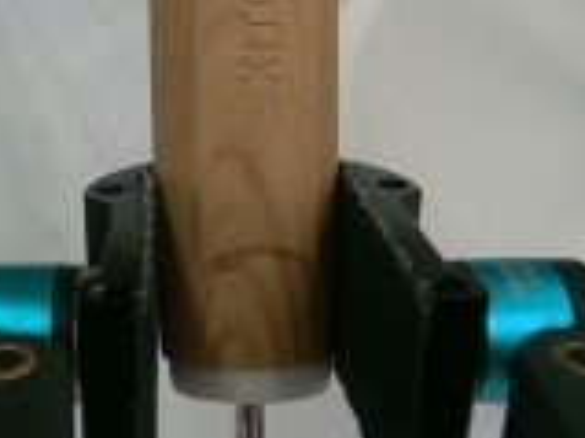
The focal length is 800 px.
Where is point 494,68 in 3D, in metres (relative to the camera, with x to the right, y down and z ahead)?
(0.064, -0.049, 0.271)

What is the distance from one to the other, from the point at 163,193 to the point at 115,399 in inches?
1.22

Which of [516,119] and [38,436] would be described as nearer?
[38,436]

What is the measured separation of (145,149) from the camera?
253 mm

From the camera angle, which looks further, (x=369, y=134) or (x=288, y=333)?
(x=369, y=134)

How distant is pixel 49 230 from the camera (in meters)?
0.232

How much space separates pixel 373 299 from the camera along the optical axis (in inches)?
3.50

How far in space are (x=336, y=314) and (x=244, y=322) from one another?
0.040ft

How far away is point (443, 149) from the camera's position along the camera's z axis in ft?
0.823

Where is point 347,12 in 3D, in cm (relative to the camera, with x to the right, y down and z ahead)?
(1.8, -7.1, 27.9)

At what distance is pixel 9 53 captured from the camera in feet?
0.880

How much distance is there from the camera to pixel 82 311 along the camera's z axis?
74 mm

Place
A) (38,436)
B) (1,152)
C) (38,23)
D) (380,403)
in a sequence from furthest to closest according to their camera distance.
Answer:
(38,23), (1,152), (380,403), (38,436)

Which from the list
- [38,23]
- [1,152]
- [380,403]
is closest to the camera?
[380,403]

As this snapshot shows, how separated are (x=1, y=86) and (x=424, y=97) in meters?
0.140

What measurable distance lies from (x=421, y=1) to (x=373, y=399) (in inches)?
8.70

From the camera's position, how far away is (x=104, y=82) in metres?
0.266

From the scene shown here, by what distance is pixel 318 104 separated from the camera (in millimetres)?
98

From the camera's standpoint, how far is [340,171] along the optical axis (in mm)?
102

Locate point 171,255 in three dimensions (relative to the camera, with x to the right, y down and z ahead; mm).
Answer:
(-15, 5, 99)

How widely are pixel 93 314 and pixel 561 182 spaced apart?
0.654 feet

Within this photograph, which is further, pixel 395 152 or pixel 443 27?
pixel 443 27

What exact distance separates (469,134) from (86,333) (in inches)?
7.80
